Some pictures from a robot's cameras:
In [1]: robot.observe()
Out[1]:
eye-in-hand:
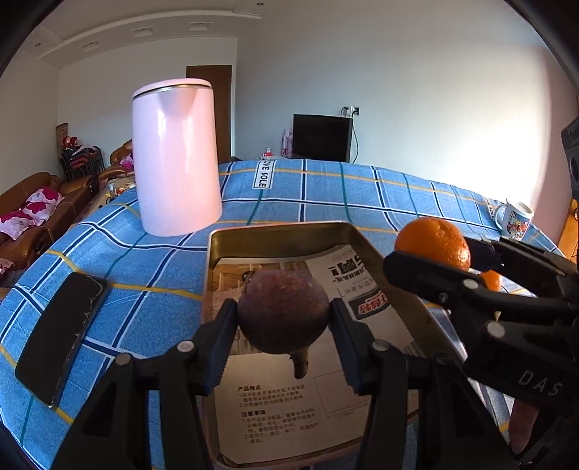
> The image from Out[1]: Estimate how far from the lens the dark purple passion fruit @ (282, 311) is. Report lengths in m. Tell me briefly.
0.095 metres from the camera.
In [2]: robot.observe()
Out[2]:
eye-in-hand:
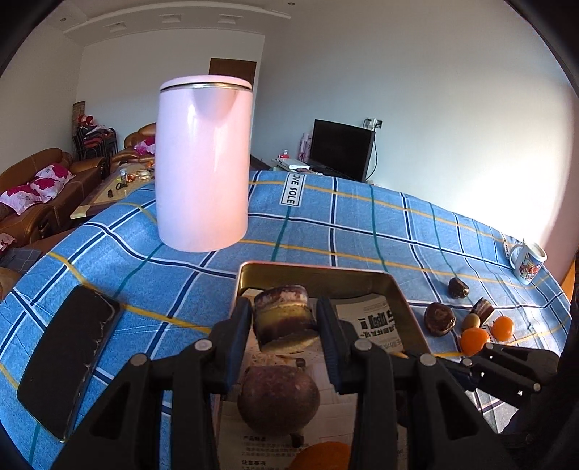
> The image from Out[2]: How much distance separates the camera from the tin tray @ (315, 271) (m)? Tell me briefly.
It's roughly 0.205 metres from the lens.
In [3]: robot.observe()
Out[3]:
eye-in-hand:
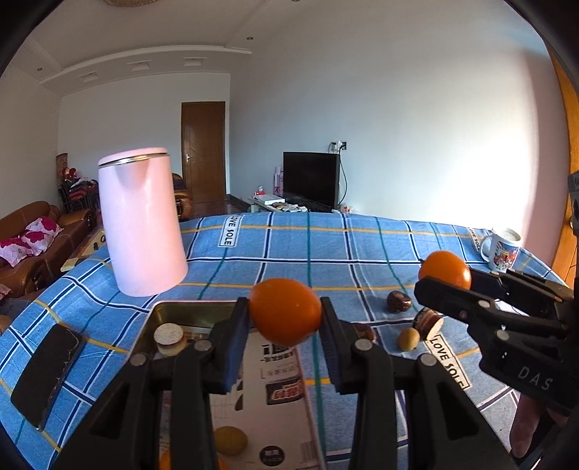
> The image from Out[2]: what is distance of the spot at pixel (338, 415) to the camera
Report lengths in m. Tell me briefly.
Maybe 0.123 metres.
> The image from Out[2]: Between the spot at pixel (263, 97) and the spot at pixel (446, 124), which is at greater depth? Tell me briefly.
My answer is the spot at pixel (263, 97).
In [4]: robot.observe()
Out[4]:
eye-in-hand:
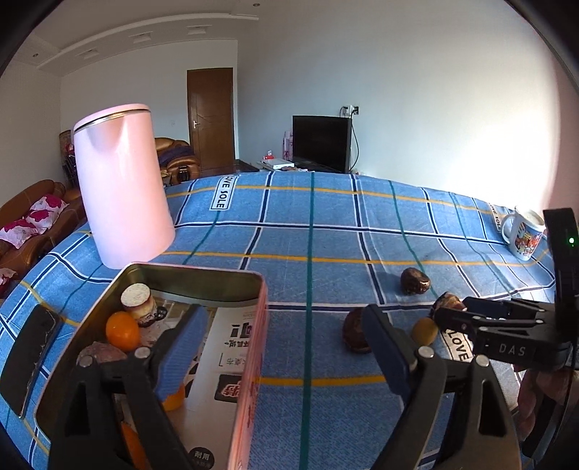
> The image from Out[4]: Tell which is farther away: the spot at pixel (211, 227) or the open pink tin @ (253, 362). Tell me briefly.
That's the spot at pixel (211, 227).
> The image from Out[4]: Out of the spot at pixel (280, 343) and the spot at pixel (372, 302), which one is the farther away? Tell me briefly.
The more distant is the spot at pixel (372, 302).
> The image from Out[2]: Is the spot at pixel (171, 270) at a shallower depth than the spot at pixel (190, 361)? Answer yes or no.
no
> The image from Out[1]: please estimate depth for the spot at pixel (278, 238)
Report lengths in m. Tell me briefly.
It's about 0.230 metres away.
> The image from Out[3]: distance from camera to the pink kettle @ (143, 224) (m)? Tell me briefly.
Close to 0.262 metres.
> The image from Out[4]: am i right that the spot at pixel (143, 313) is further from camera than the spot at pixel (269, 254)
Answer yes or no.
no
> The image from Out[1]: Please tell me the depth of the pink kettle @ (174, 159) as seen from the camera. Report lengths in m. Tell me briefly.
Depth: 0.241 metres.
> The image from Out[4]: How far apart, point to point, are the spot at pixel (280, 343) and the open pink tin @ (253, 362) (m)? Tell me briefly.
0.053 metres or so.
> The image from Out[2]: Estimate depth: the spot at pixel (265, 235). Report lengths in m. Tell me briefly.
Around 0.324 metres.
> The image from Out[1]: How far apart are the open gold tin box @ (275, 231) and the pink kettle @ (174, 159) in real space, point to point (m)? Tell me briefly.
Roughly 0.162 metres in a straight line.
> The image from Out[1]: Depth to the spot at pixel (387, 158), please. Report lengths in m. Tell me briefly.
1.405 metres from the camera.
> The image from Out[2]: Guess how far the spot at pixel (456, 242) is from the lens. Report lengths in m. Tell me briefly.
It's roughly 0.375 metres from the lens.
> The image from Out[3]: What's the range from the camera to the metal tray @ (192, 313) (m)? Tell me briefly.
Maybe 0.226 metres.
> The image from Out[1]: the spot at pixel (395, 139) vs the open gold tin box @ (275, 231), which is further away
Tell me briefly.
The spot at pixel (395, 139) lies farther out.
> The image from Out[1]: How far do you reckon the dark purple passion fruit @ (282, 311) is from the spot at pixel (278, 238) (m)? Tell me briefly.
Around 0.141 metres.
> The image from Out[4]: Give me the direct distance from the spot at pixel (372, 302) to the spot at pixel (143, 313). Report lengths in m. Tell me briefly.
Approximately 0.226 metres.
